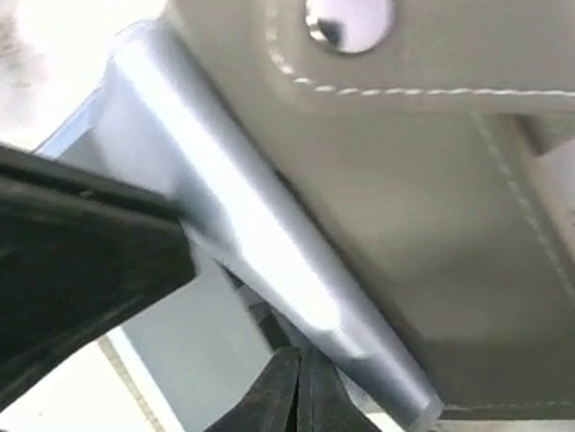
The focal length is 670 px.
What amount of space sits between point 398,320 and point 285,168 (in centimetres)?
3.6

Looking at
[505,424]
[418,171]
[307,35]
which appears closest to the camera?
[307,35]

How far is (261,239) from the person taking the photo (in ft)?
0.422

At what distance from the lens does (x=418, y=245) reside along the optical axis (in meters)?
0.111

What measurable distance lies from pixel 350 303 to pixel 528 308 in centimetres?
3.5

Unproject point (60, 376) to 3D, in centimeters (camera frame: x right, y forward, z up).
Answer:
(-8.3, 24.6, -5.9)

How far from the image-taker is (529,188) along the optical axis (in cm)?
9.3

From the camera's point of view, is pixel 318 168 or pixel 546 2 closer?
pixel 546 2

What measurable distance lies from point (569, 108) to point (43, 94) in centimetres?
15.8

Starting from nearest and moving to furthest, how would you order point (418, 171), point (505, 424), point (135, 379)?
point (418, 171) < point (505, 424) < point (135, 379)

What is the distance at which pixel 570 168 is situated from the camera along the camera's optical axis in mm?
119

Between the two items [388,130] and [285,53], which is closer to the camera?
[285,53]

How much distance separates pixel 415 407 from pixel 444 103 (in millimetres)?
64

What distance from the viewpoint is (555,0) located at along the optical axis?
0.078m

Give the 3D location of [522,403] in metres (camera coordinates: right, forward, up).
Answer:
(0.040, 0.108, -0.032)

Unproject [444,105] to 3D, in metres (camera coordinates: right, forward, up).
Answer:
(0.018, 0.078, 0.013)

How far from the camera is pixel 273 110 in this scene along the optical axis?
0.125 metres

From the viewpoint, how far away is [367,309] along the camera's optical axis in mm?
124

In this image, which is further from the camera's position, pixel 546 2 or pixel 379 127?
pixel 379 127

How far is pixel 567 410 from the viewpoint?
0.102 m

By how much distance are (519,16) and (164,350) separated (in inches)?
5.64

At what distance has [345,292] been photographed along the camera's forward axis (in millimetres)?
125

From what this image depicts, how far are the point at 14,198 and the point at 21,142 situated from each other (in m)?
0.109
